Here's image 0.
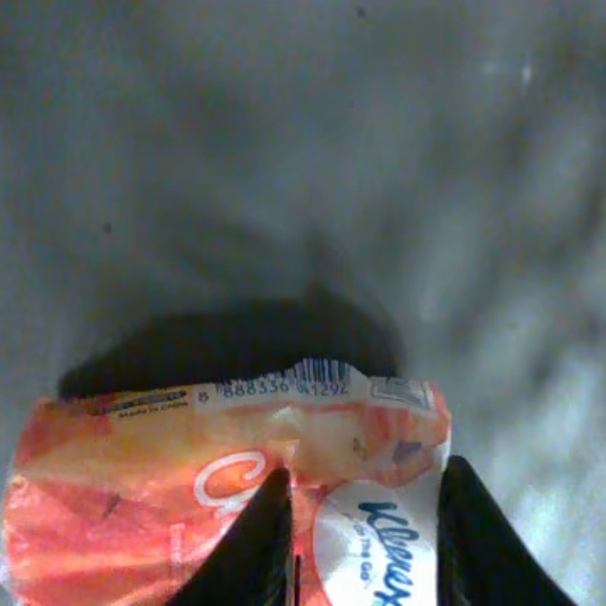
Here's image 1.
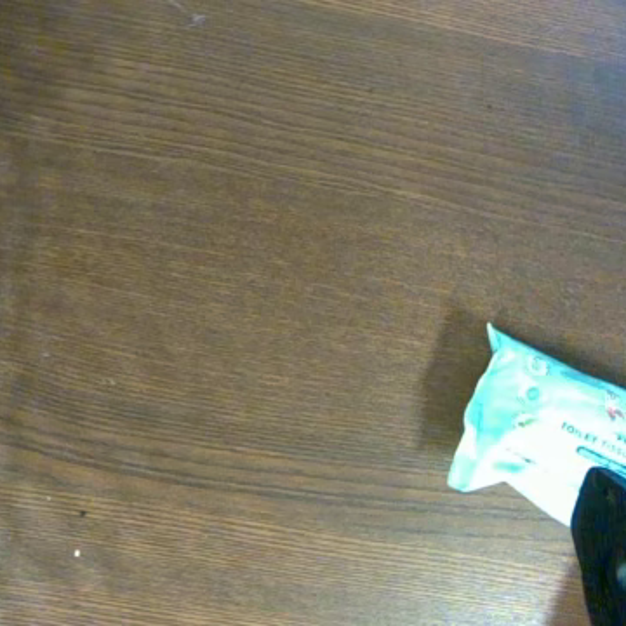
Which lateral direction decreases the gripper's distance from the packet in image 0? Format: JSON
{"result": "left"}

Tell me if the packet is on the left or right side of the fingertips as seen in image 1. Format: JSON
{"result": "right"}

